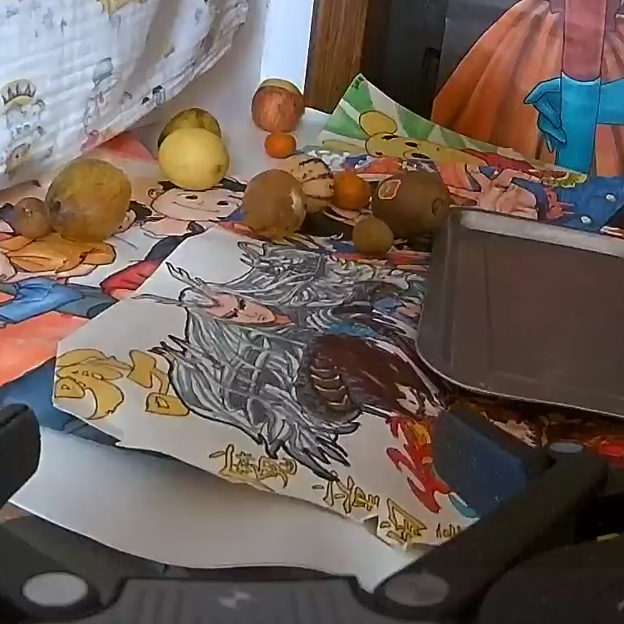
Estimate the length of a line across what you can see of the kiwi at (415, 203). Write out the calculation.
Real size ≈ 5.5 cm
Edge pixels: (386, 179), (440, 225)
Apparent size = √((440 - 386)² + (225 - 179)²) = 71 px
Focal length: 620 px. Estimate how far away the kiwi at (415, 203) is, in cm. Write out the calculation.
Distance = focal length · real size / apparent size = 620 · 5.5 / 71 = 48.0 cm
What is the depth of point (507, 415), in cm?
27.2
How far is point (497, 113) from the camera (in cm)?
97.3
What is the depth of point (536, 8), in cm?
88.2
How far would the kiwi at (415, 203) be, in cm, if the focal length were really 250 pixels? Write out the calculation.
Distance = focal length · real size / apparent size = 250 · 5.5 / 71 = 19.4 cm
